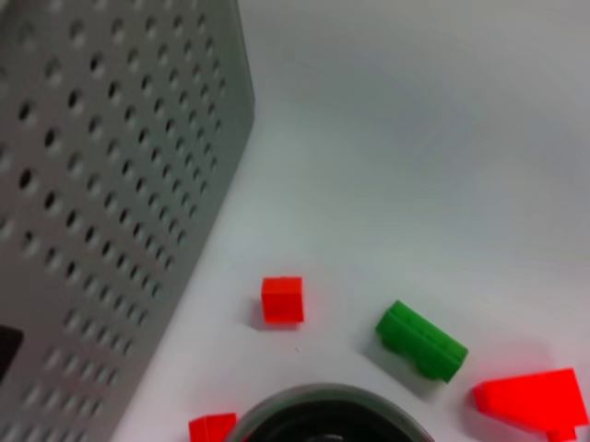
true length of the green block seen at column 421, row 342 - 31 millimetres
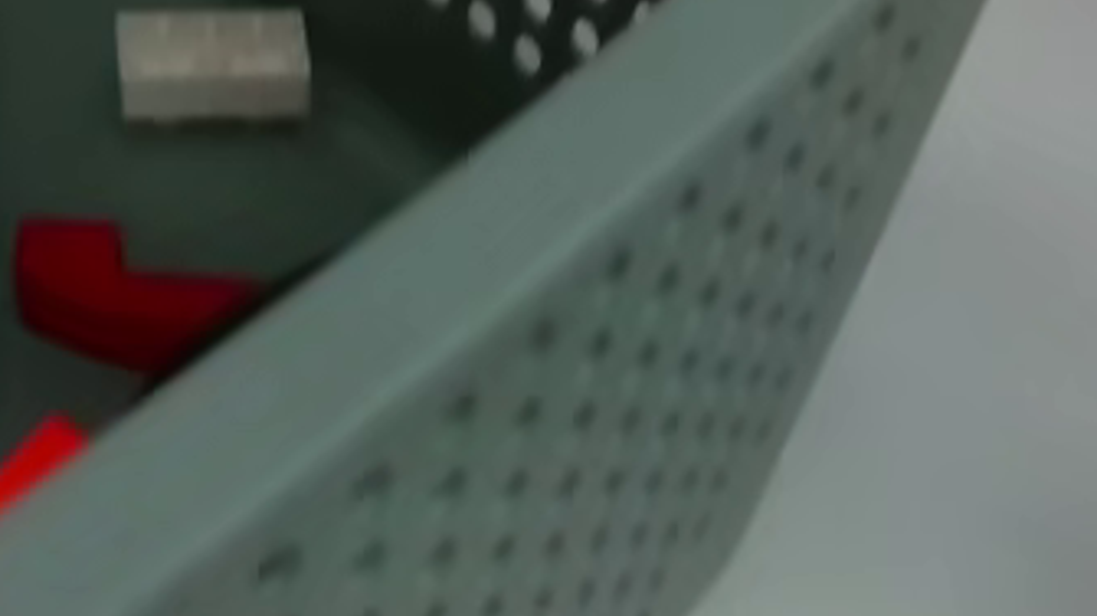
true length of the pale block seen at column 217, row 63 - 32 millimetres
